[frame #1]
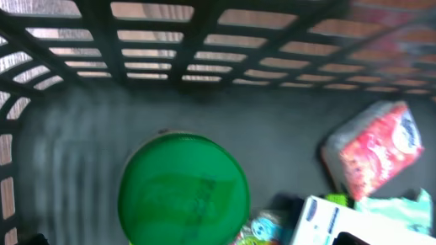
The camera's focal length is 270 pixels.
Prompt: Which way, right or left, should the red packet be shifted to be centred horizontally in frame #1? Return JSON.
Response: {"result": "left"}

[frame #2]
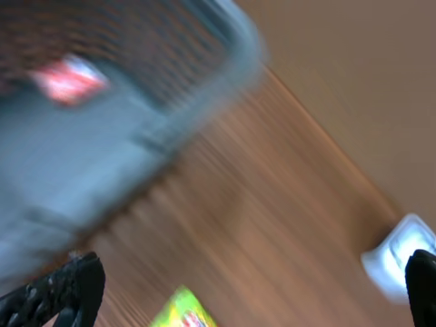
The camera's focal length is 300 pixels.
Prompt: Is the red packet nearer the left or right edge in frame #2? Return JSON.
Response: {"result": "left"}

